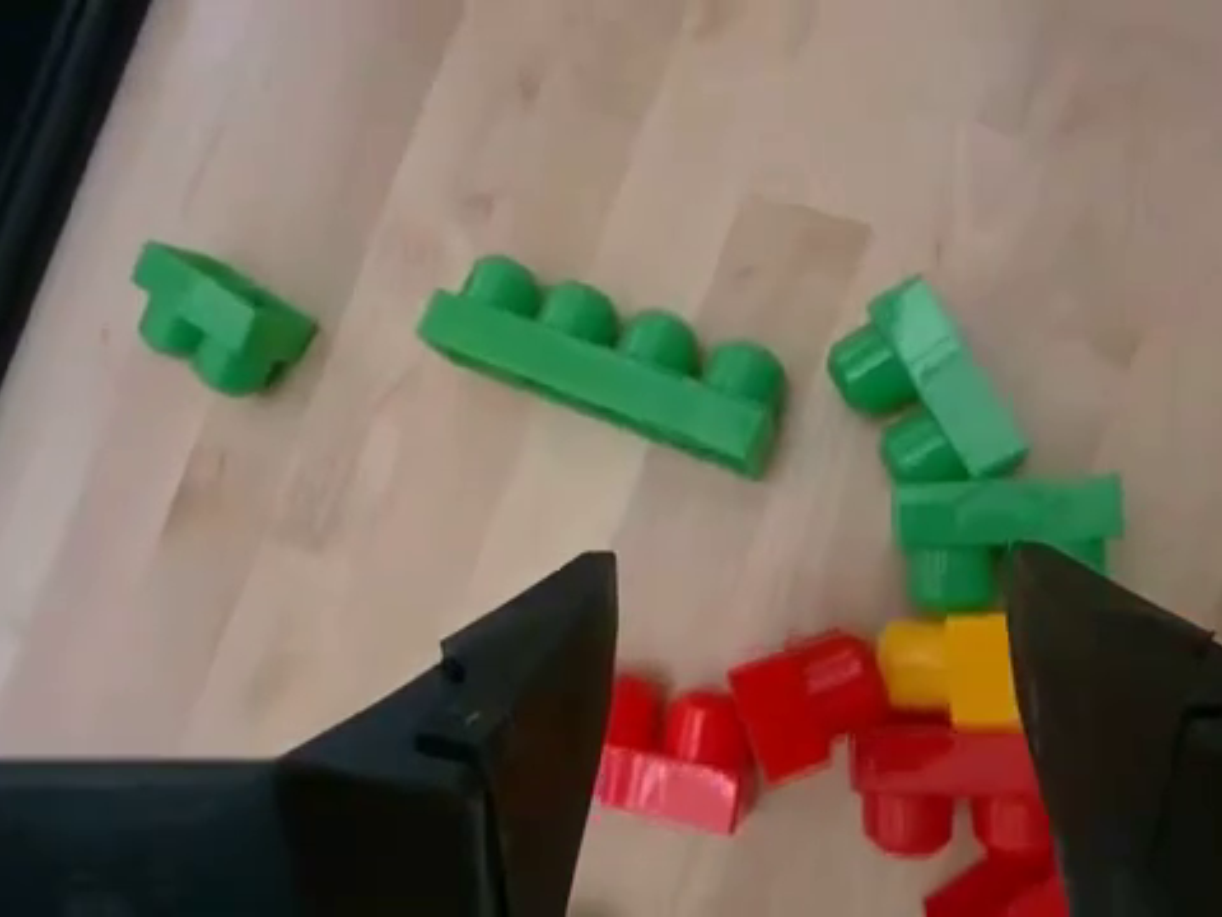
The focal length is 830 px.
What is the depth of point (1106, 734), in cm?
8.1
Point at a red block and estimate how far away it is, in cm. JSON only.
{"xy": [673, 773], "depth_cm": 25.4}
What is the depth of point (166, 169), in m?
0.365
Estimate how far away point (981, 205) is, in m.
0.283
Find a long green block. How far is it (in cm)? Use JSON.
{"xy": [963, 513], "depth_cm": 24.5}
